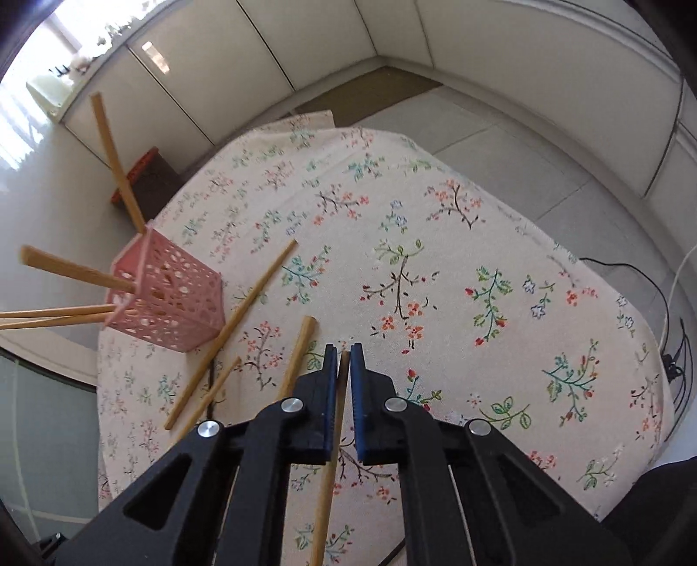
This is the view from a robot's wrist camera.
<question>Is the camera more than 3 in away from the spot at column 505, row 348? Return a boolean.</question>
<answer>true</answer>
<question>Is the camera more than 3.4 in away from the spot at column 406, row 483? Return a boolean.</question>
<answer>false</answer>
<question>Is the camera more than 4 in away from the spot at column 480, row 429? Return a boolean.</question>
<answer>false</answer>
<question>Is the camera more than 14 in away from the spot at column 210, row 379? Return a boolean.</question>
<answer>false</answer>
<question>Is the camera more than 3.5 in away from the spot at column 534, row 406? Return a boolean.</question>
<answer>true</answer>
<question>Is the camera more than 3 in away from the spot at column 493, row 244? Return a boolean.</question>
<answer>true</answer>
